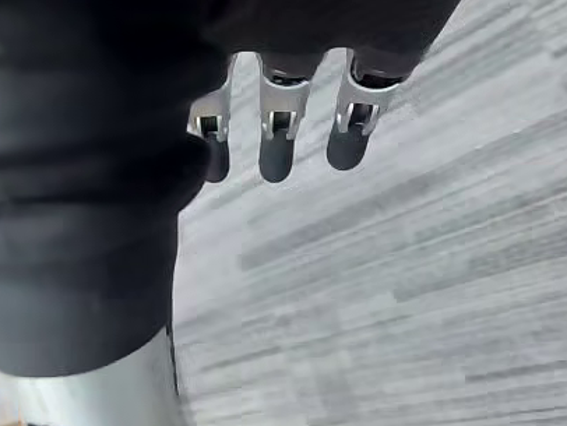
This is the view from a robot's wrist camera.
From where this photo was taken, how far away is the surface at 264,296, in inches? 30 in
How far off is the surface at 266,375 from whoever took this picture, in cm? 76 cm
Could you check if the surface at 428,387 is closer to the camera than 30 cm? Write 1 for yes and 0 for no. 0
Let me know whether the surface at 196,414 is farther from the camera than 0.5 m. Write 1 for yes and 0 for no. 1
